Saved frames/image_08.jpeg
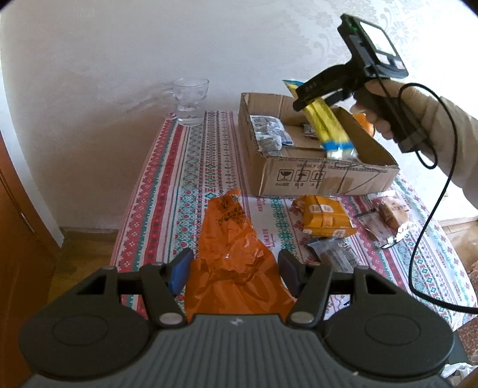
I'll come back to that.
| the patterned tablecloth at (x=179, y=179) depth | 33 cm |
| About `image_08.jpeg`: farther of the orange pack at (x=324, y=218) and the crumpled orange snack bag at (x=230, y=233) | The orange pack |
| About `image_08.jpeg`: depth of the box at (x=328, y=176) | 29 cm |
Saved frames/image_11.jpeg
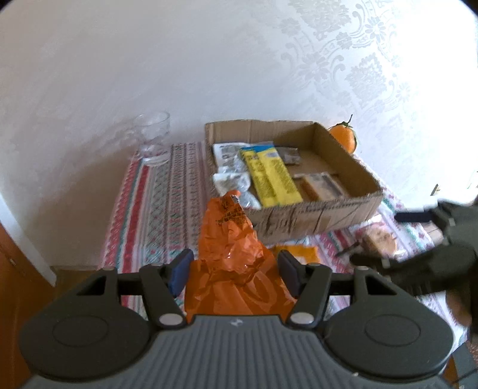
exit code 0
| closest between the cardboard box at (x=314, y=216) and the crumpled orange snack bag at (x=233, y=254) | The crumpled orange snack bag |
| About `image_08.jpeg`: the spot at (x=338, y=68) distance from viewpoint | 22 cm |
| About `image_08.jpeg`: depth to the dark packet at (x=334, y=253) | 23 cm |
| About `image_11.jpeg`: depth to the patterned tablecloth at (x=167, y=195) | 37 cm |
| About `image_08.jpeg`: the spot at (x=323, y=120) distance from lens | 31 cm |
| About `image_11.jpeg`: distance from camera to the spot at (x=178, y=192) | 38 cm |
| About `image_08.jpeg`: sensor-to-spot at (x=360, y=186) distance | 31 cm |
